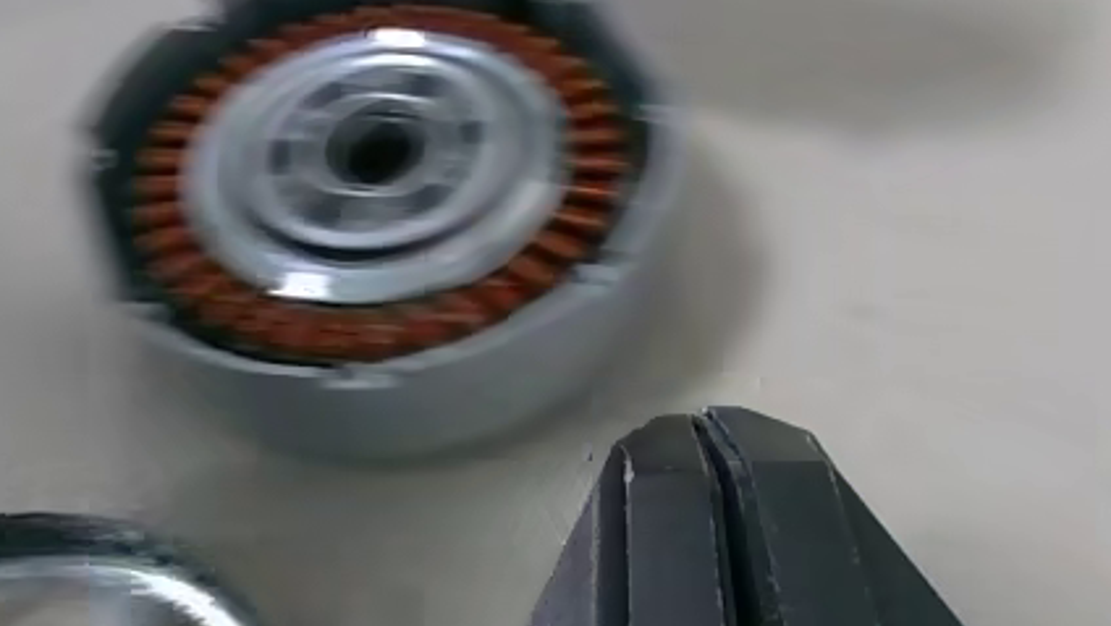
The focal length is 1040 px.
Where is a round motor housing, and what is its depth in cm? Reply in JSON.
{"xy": [386, 184], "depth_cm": 16.0}
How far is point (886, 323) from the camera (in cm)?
15.8
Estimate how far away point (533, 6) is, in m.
0.174
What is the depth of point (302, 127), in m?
0.160
